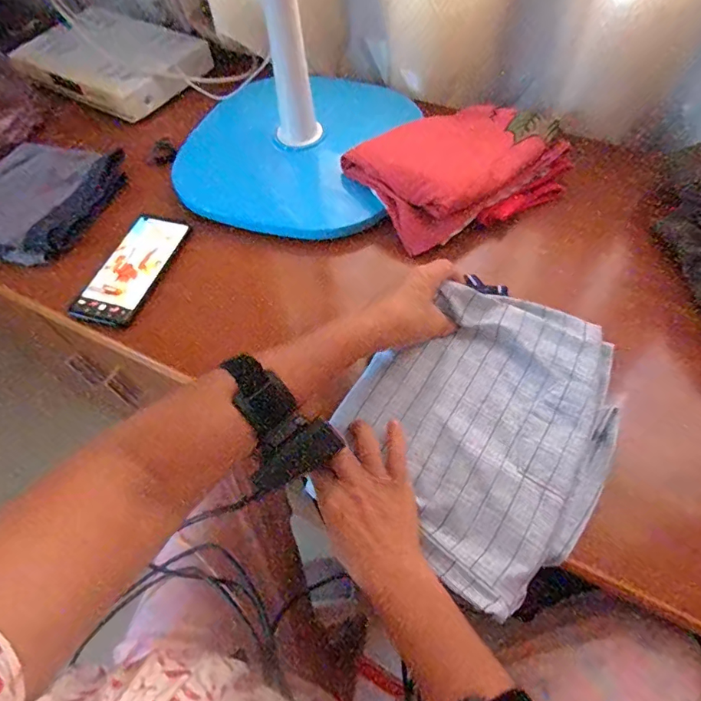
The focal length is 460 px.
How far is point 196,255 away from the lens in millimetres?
551

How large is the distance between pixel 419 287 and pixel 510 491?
0.184m

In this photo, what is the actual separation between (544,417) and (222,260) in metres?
0.392

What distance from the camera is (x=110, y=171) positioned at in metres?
0.611

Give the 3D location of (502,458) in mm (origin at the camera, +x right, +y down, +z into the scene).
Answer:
(125, 89, 381)

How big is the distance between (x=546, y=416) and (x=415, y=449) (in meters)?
0.116

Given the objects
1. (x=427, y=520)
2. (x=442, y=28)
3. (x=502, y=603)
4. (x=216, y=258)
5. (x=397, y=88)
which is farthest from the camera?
(x=397, y=88)

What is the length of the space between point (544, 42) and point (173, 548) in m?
0.773

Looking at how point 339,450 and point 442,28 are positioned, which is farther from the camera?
point 442,28

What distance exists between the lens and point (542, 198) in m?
0.555

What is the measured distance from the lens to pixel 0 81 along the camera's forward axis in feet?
2.058

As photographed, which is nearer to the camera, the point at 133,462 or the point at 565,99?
the point at 133,462

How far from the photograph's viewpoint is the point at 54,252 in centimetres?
57.1

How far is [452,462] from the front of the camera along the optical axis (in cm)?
38.5

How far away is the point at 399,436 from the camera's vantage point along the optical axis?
38.1cm

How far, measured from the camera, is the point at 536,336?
1.389 ft

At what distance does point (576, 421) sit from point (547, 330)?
87mm

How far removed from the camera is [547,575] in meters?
0.455

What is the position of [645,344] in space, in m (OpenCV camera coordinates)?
(0.469, -0.009, 0.738)

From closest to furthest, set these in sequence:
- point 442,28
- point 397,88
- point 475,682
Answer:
1. point 475,682
2. point 442,28
3. point 397,88

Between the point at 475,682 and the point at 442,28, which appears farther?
the point at 442,28

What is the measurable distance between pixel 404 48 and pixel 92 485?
0.670 meters

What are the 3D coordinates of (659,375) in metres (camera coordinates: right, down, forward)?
(0.479, 0.039, 0.717)
